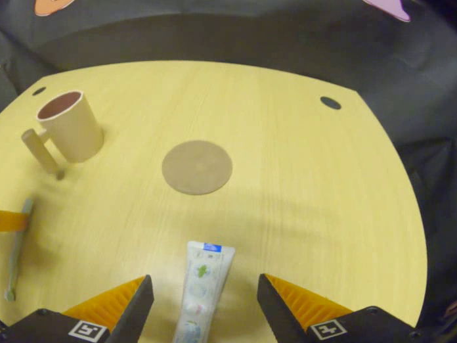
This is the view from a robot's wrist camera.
Query: How wide does the hand have to open to take the round brown coaster near (196,161) in cm?
Result: 8.4 cm
Query: the depth at the white toothpaste tube near (208,257) in cm?
Result: 18.4 cm
